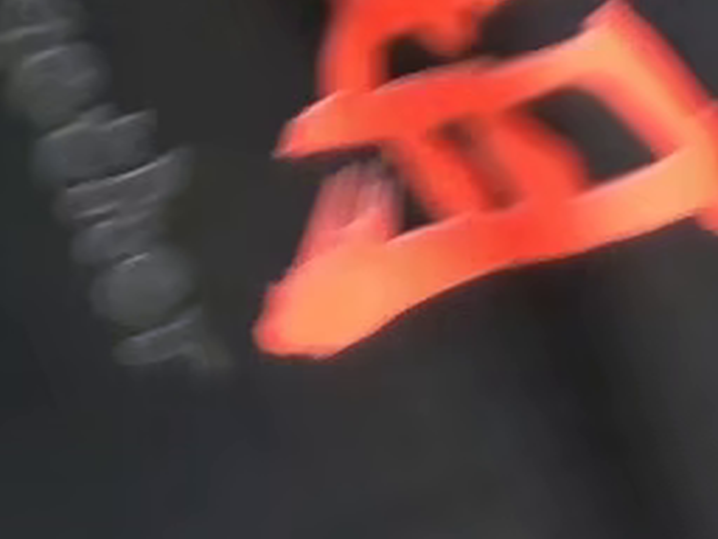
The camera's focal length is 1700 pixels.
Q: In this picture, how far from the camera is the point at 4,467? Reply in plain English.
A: Roughly 0.230 m from the viewpoint.
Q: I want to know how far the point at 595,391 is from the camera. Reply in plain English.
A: Around 0.238 m.
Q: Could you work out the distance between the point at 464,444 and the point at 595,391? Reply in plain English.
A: Roughly 0.020 m.
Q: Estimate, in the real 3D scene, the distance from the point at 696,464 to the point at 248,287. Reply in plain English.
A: Close to 0.069 m.
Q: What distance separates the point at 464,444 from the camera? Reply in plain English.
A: Around 0.236 m.
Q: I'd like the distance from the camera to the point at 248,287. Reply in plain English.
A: About 0.228 m from the camera.
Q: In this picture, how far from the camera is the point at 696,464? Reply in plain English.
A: 0.242 m.
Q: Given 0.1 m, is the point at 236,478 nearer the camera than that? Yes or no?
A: No.
